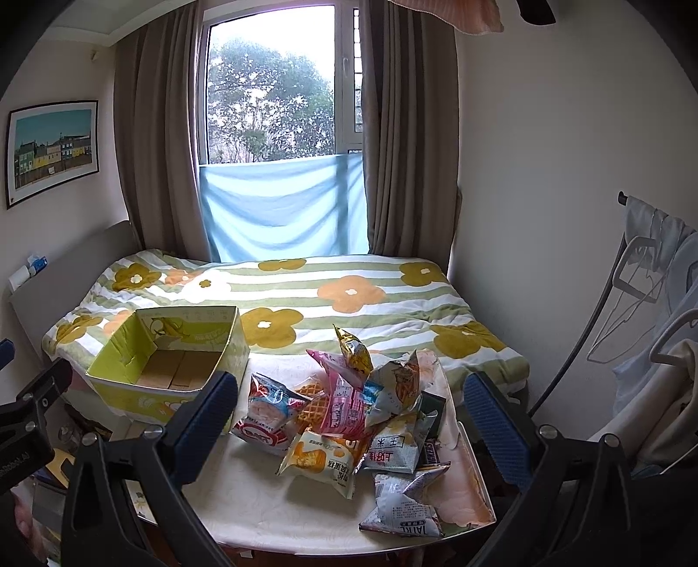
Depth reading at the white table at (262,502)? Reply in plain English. Maybe 0.299 metres.
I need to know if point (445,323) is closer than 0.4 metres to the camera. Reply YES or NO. NO
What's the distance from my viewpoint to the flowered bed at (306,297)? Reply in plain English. Maybe 1.156 metres.
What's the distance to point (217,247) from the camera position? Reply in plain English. 1.692 metres.
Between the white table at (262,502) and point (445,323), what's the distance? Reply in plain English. It comes to 0.860 metres.
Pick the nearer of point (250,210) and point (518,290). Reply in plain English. The nearer one is point (518,290).
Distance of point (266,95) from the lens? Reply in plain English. I'd estimate 1.264 metres.
